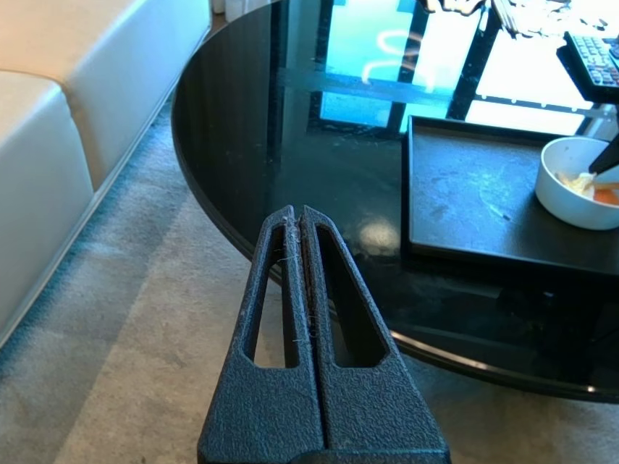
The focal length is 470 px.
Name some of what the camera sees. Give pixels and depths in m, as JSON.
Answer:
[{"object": "table", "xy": [257, 127], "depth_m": 0.652}]

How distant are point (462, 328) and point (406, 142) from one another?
28.2 centimetres

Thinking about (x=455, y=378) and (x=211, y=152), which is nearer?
(x=211, y=152)

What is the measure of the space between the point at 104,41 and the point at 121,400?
68.9 cm

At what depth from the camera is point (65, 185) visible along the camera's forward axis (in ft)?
2.766

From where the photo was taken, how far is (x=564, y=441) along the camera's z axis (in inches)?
33.15

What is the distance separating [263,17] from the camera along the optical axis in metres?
0.898

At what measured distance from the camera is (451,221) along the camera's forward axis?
53.7 cm

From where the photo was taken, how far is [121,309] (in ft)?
3.093

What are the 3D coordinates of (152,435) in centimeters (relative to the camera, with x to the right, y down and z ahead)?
(-26.9, 34.8, 76.8)

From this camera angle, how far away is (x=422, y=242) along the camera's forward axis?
1.659ft

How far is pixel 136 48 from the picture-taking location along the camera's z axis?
1.043 m

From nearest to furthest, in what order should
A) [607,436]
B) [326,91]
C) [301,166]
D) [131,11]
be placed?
1. [301,166]
2. [326,91]
3. [607,436]
4. [131,11]

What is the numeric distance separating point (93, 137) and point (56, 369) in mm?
456

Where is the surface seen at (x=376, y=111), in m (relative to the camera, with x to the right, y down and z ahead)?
(0.093, -0.171, 0.702)

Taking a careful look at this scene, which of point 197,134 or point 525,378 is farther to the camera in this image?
point 197,134

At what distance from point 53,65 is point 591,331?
0.879m

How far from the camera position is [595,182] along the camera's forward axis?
1.930 ft
